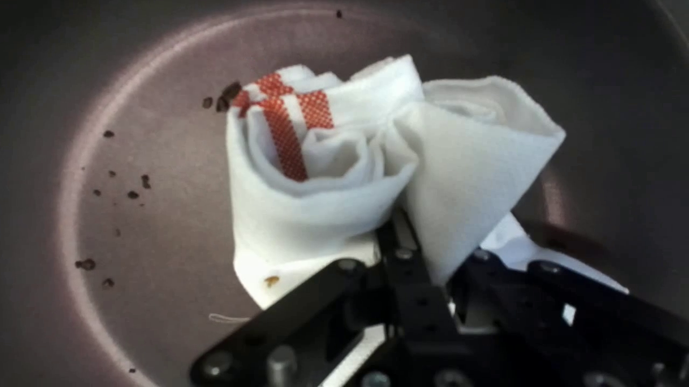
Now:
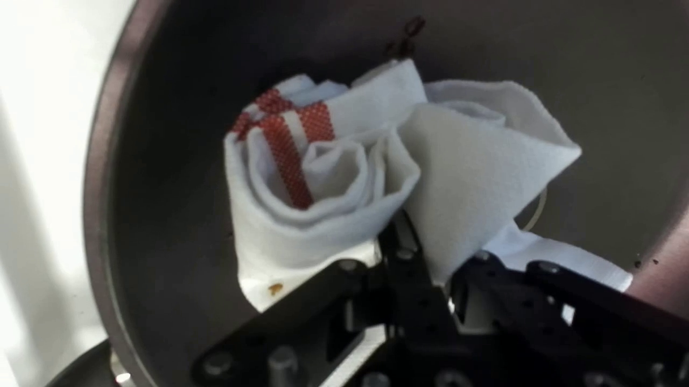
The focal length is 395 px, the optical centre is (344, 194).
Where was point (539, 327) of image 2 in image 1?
on the gripper
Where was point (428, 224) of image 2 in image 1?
moved
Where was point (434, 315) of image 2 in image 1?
on the gripper
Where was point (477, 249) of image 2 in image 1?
moved
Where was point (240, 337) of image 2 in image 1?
on the gripper
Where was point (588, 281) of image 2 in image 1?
on the gripper
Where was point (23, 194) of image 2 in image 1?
out of view
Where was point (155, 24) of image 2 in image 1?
out of view
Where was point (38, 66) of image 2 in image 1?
out of view
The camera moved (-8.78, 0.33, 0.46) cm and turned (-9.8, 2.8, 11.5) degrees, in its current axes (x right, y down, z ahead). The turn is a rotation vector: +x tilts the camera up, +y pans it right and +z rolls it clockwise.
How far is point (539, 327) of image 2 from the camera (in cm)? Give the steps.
Match in image 1: it moves with the camera, so can't triangulate
Estimated depth ≈ 9.0 cm
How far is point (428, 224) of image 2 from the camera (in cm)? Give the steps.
Match in image 1: it moved, so can't triangulate
Estimated depth ≈ 13.5 cm
